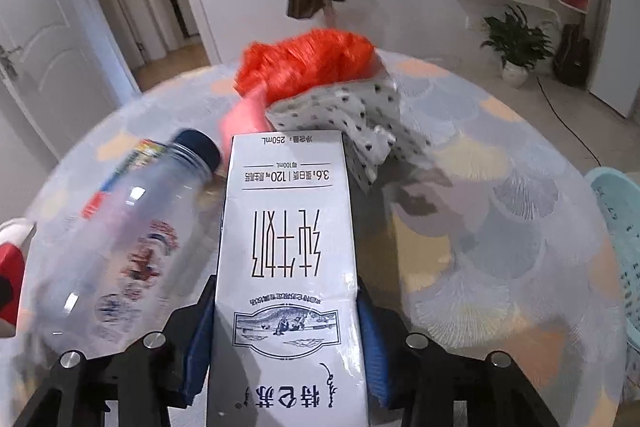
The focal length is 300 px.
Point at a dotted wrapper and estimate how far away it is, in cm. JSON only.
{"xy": [346, 117], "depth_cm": 13.1}
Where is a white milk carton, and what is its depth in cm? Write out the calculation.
Pixel: (288, 285)
Edges: (216, 284), (357, 284)
Size in the image = 357 - 216 = 141 px
Physical size: about 5.2 cm
Distance from the camera = focal length * physical size / size in the image = 300 * 5.2 / 141 = 11.1 cm
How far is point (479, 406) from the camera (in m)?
0.05
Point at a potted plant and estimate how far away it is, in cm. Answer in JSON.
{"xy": [514, 40], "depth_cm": 114.2}
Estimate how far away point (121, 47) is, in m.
2.39
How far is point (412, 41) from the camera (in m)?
1.49
